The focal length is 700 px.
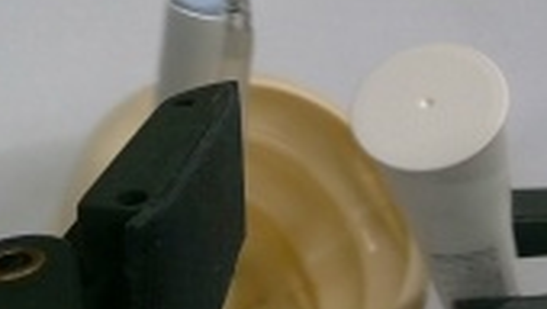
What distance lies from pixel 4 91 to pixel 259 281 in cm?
12.2

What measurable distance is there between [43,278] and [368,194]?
6.18 inches

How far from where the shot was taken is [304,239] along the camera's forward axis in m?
0.245

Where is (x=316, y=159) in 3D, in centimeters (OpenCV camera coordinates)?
(1.5, 0.1, 22.4)

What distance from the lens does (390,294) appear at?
197 mm

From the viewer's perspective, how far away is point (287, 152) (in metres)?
0.226

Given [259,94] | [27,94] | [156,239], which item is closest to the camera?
[156,239]

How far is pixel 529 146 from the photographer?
16.19 inches

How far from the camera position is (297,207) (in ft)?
0.787

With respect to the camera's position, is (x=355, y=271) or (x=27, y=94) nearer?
(x=355, y=271)

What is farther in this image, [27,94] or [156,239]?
[27,94]

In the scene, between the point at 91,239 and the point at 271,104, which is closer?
the point at 91,239

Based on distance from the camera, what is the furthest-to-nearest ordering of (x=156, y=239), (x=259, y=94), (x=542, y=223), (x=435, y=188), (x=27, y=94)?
(x=27, y=94) → (x=259, y=94) → (x=542, y=223) → (x=435, y=188) → (x=156, y=239)

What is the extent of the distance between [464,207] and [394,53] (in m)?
0.273

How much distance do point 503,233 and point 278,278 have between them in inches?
5.00

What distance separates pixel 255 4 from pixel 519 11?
0.228 meters

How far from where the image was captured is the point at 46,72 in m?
0.299

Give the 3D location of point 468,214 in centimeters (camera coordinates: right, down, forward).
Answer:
(4.1, 1.2, 14.2)

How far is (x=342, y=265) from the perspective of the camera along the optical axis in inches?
9.10

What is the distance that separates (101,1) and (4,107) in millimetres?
75

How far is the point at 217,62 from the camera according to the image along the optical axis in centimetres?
15.6

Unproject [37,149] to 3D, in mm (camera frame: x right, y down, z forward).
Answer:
(-87, -2, 279)

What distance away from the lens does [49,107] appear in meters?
0.290
